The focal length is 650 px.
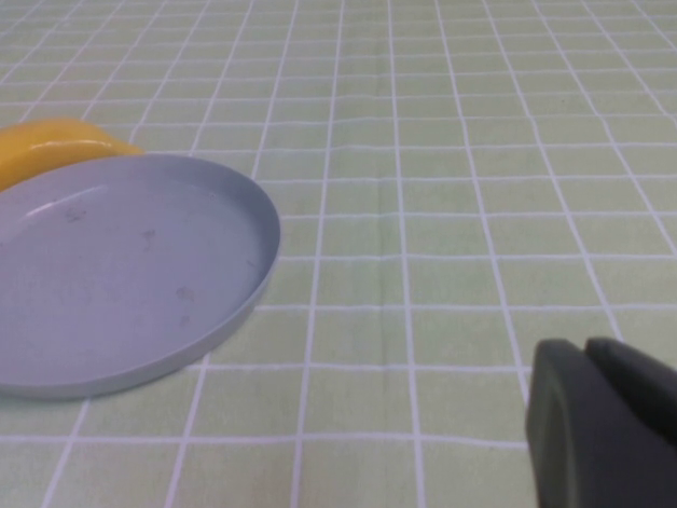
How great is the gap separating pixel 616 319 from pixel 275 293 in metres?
0.174

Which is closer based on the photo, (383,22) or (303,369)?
(303,369)

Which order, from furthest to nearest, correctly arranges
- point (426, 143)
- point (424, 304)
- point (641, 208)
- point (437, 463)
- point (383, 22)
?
point (383, 22) > point (426, 143) > point (641, 208) > point (424, 304) > point (437, 463)

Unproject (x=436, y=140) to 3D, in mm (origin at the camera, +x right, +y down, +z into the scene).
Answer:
(70, -82, 472)

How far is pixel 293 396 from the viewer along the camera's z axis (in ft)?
0.951

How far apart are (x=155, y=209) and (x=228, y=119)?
0.142 meters

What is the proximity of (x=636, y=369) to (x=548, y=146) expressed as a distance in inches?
15.30

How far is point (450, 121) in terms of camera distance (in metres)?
0.496

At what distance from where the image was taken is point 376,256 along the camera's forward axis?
368mm

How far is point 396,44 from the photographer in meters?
0.623

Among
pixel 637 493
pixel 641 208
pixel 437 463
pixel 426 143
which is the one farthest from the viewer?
pixel 426 143

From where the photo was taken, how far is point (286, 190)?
42.4 centimetres

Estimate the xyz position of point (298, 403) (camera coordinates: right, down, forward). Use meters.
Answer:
(-0.018, 0.067, 0.287)

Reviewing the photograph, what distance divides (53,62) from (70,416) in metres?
0.456

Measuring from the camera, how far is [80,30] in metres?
0.688

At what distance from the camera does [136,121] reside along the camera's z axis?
523 millimetres

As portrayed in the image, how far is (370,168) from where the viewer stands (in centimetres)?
44.3

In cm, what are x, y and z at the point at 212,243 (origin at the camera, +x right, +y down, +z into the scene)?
(-7.3, -0.6, 37.4)

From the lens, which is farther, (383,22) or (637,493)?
(383,22)

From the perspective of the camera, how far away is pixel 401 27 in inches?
25.94

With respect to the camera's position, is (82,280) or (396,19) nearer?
(82,280)

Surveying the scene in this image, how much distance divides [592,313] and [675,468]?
27.6 cm

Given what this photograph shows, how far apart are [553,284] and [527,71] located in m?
0.277
